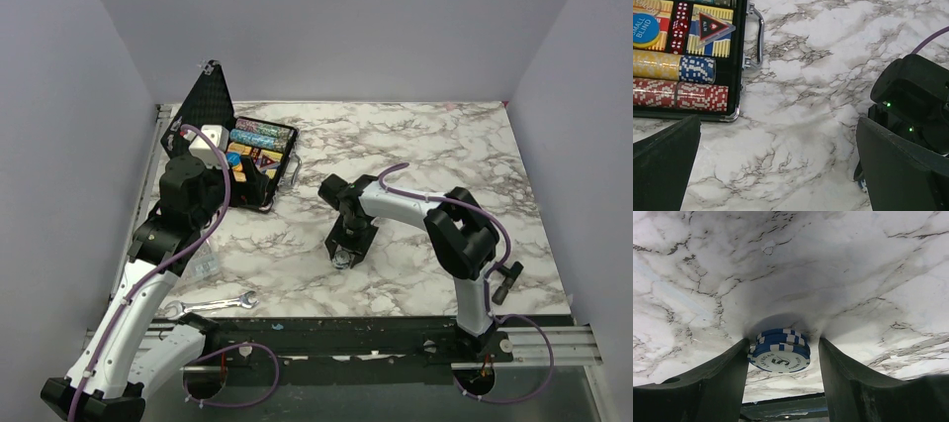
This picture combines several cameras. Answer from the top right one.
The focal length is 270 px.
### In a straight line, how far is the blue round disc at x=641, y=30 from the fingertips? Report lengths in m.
approximately 0.348 m

